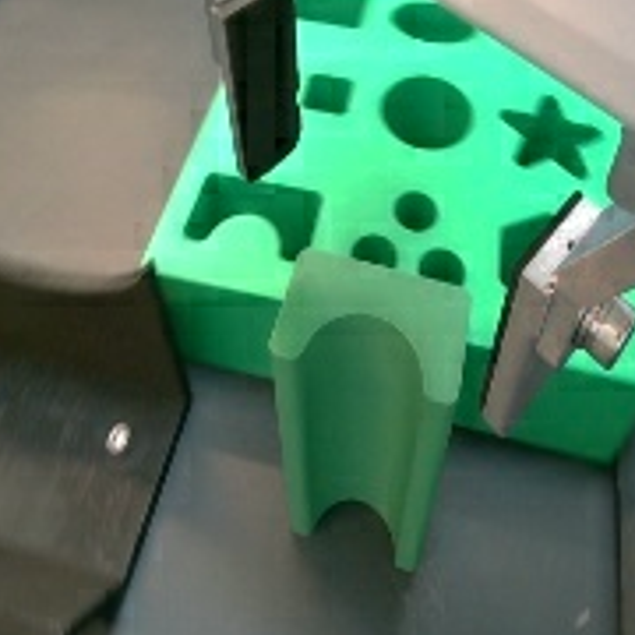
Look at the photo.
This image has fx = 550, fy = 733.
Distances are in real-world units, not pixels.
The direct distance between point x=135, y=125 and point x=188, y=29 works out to 3.8 inches.
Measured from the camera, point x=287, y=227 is 11.7 inches away.
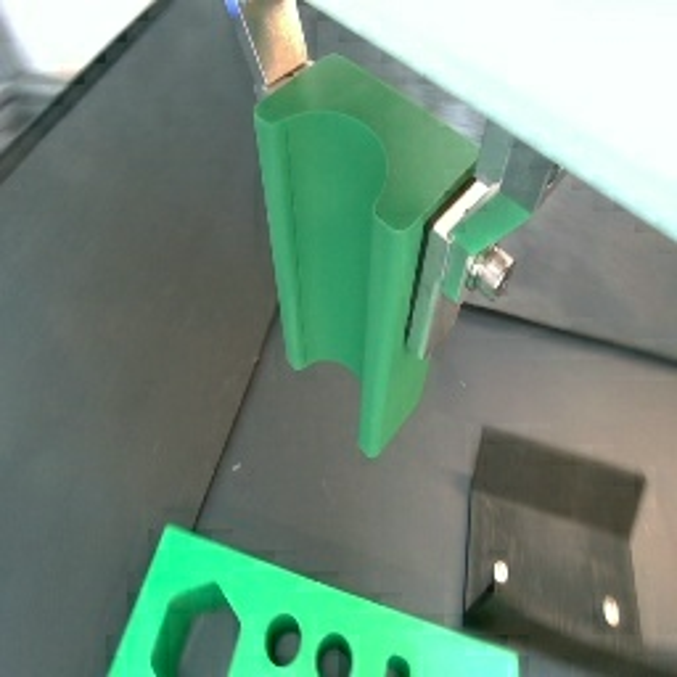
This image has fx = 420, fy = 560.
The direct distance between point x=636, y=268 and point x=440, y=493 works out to 9.7 inches.
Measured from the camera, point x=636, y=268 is 15.1 inches away.
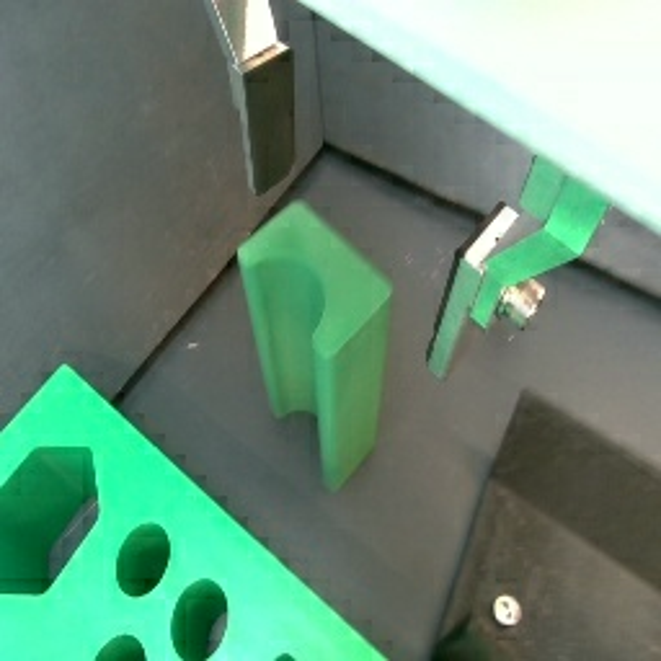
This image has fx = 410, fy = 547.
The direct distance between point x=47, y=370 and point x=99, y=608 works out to 4.7 inches.
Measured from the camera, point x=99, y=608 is 6.1 inches away.
